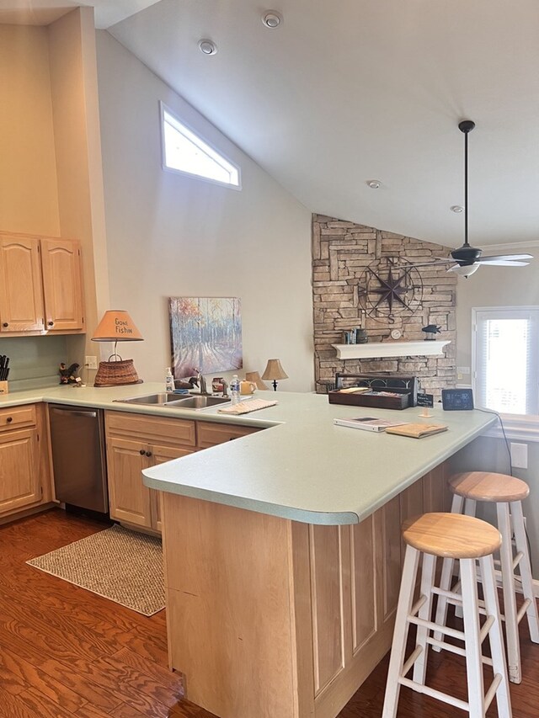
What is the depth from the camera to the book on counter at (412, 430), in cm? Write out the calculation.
Edge pixels: (384, 430), (447, 430)
Actual size across the view ≈ 26.7 cm
Size in pixels = 447 − 384 = 63 px
Focal length ≈ 510 px
Distance = focal length × actual size ÷ size in pixels = 510 × 26.7 ÷ 63 = 216.1 cm
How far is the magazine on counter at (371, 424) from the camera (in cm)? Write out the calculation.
Edge pixels: (333, 421), (400, 424)
Actual size across the view ≈ 30.6 cm
Size in pixels = √((400 − 333)² + (424 − 421)²) = 67 px
Distance = focal length × actual size ÷ size in pixels = 510 × 30.6 ÷ 67 = 232.9 cm
